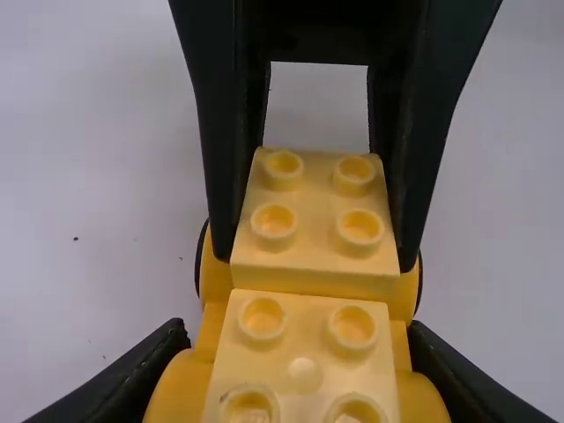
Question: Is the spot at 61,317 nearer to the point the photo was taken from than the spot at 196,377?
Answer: No.

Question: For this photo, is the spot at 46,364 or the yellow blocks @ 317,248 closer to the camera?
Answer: The yellow blocks @ 317,248.

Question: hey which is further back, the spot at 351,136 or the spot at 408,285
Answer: The spot at 351,136.

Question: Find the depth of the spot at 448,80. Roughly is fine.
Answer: Roughly 65 millimeters.

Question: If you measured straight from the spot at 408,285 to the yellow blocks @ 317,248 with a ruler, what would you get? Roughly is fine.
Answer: Roughly 27 millimeters.

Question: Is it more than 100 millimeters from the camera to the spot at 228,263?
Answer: No.

